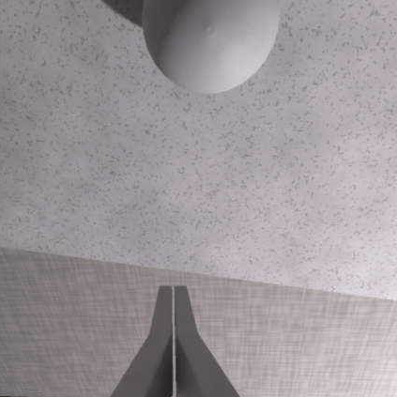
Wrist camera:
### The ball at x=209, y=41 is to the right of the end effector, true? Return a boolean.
True

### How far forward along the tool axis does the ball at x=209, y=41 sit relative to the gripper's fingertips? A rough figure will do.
About 0.06 metres

